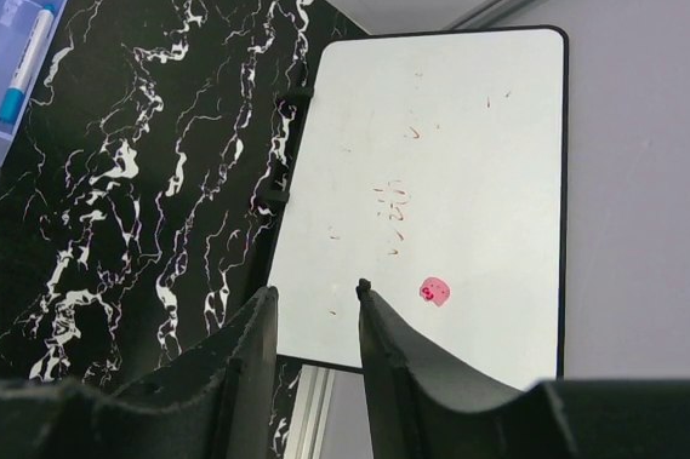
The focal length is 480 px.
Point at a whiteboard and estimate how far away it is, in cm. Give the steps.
Location: (428, 172)
Endpoints: (287, 205), (561, 208)
Size in the image = sqrt((561 - 287)^2 + (208 - 205)^2) = 274 px
Physical size: about 28.7 cm
Depth = focal length * physical size / size in the image = 480 * 28.7 / 274 = 50.3 cm
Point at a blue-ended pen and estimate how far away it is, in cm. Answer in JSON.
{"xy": [7, 103], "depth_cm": 41.2}
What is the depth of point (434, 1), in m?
0.647
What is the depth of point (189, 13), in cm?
54.7
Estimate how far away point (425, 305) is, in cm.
46.3
